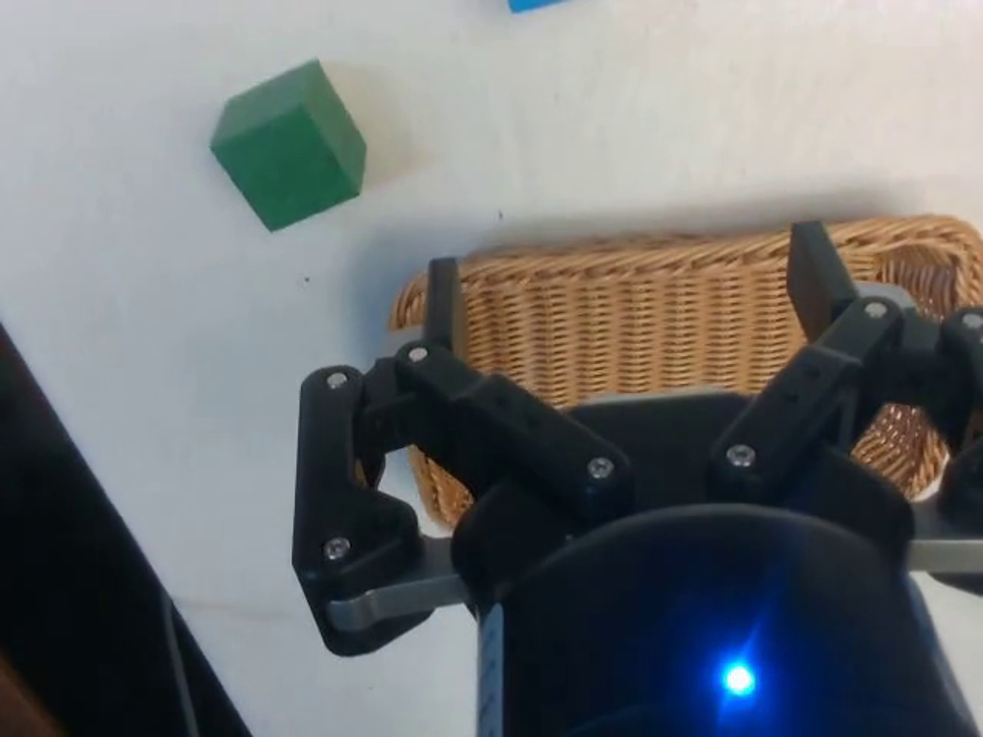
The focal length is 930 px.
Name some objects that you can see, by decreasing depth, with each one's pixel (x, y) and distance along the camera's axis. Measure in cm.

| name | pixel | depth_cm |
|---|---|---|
| brown wicker basket | [570, 323] | 52.8 |
| green cube | [289, 143] | 41.4 |

